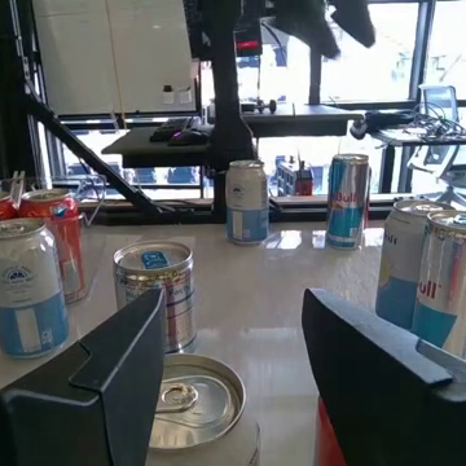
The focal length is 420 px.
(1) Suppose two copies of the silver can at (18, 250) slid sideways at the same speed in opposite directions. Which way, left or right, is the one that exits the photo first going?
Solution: left
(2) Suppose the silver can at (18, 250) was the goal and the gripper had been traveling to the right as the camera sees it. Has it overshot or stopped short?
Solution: overshot
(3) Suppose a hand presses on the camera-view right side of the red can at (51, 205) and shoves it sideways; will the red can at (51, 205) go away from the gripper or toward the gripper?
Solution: away from the gripper
